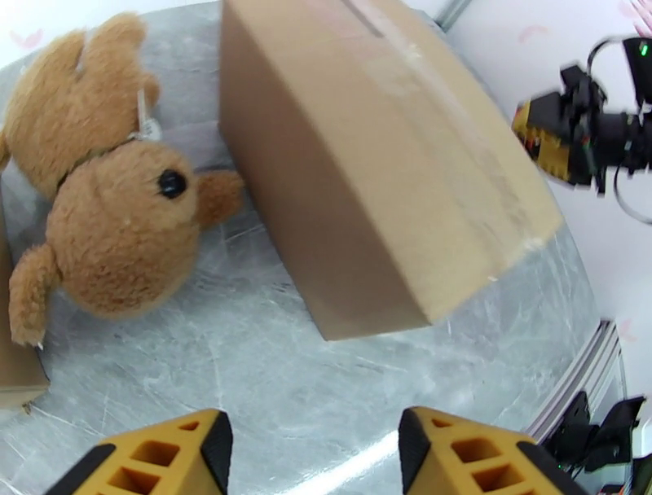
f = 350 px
Looking at this photo's reflection in a mirror, which side of the picture is the brown teddy bear at pixel (x=132, y=207) on, right or left? Answer in JSON. Answer: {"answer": "right"}
In standard image coordinates, is the x value of the brown teddy bear at pixel (x=132, y=207) less than half the image width? Answer in JSON. Answer: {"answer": "yes"}
